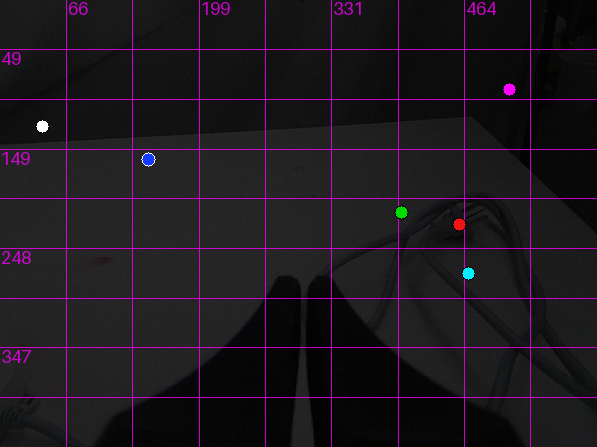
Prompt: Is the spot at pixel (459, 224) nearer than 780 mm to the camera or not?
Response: Yep.

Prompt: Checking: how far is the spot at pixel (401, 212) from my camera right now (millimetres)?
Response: About 484 mm.

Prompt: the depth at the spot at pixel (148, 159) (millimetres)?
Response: About 610 mm.

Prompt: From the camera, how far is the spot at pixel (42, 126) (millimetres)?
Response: About 922 mm.

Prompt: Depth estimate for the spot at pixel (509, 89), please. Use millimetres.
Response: About 1006 mm.

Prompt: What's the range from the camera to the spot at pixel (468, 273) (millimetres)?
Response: About 400 mm.

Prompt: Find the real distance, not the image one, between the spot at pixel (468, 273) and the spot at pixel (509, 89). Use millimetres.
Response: About 748 mm.

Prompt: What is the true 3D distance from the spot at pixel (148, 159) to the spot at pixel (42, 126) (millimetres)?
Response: About 450 mm.

